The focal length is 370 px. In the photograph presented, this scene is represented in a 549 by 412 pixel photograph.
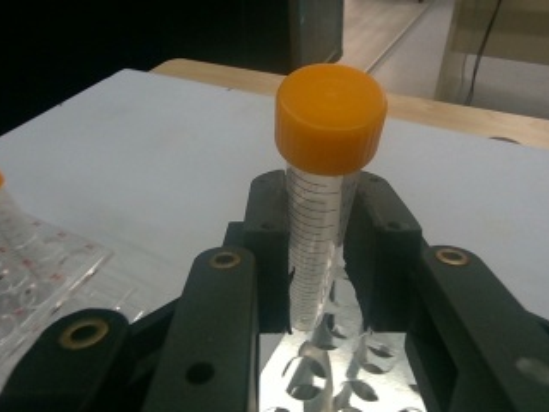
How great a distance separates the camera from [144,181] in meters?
0.378

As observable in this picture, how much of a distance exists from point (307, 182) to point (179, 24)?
4.082ft

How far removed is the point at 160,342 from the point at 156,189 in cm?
31.3

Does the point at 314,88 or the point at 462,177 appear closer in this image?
the point at 314,88

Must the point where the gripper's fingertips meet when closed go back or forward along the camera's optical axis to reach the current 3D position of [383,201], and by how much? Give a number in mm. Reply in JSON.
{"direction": "back", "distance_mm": 27}

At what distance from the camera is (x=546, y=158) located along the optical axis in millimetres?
354

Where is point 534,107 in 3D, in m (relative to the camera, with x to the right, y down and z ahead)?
(1.184, -0.450, 1.640)

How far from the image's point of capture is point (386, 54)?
230.3 centimetres

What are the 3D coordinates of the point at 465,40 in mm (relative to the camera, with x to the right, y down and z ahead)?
(708, -612, 1343)

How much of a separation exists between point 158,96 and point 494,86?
1.854 metres

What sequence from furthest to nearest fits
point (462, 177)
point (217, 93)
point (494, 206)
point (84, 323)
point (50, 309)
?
1. point (217, 93)
2. point (462, 177)
3. point (494, 206)
4. point (50, 309)
5. point (84, 323)

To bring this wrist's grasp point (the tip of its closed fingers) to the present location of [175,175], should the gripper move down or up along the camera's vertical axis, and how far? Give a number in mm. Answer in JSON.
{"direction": "up", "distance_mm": 39}

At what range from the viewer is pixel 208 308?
6.1cm

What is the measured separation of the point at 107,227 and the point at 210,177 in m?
0.105

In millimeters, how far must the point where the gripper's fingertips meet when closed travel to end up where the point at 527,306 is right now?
215

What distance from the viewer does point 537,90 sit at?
1.746 meters

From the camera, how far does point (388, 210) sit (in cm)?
8.2

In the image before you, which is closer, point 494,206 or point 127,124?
point 494,206

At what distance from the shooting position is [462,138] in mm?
389

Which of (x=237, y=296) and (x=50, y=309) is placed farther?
(x=50, y=309)

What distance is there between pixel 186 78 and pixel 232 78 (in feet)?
0.246

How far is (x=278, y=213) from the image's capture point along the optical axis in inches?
3.29

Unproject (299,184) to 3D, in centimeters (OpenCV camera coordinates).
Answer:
(0.5, -0.4, 7.6)

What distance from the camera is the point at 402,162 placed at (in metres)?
0.369

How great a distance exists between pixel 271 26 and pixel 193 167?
1.275 metres

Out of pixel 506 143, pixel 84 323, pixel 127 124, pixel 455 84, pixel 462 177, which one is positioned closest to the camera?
pixel 84 323

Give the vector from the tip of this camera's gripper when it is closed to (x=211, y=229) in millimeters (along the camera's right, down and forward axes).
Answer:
(-67, 11, 211)
